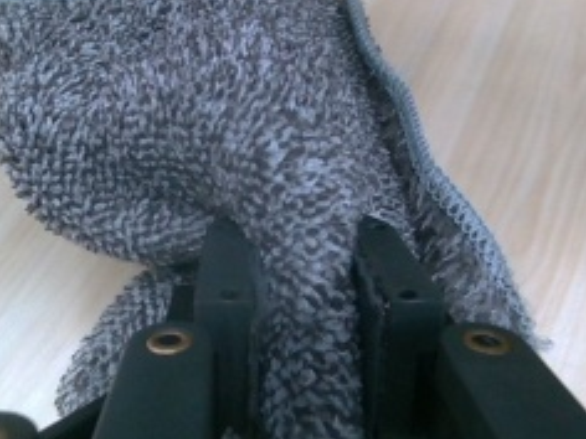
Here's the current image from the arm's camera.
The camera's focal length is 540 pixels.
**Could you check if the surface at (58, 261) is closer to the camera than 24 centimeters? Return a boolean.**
True

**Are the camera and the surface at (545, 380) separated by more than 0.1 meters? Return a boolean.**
False

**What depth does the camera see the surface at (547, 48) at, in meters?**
0.268 meters.

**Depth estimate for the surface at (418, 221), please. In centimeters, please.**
That's 10.3 centimeters.

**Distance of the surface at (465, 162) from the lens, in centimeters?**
Its depth is about 22.3 centimeters.

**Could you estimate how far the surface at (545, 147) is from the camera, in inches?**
9.4 inches from the camera.

